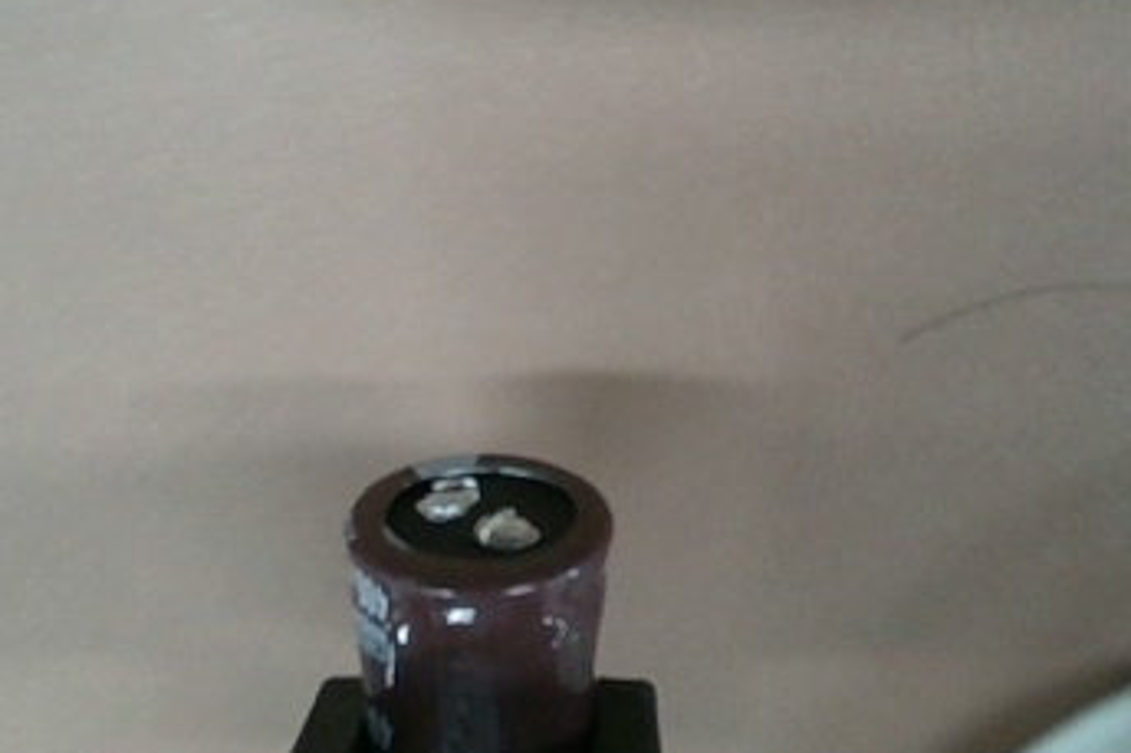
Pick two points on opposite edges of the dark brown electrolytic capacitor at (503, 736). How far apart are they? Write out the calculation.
Real size ≈ 2.4 cm
Edge pixels: (369, 736), (583, 736)
Size in the image = 583 - 369 = 214 px
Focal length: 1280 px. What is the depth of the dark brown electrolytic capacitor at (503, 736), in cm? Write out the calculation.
Distance from the camera = focal length × real size / size in the image = 1280 × 2.4 / 214 = 14.4 cm
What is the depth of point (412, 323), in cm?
18.2
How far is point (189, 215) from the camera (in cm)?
17.9
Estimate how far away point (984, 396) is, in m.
0.181
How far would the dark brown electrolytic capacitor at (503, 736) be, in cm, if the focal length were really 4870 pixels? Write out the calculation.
Distance from the camera = focal length × real size / size in the image = 4870 × 2.4 / 214 = 54.6 cm
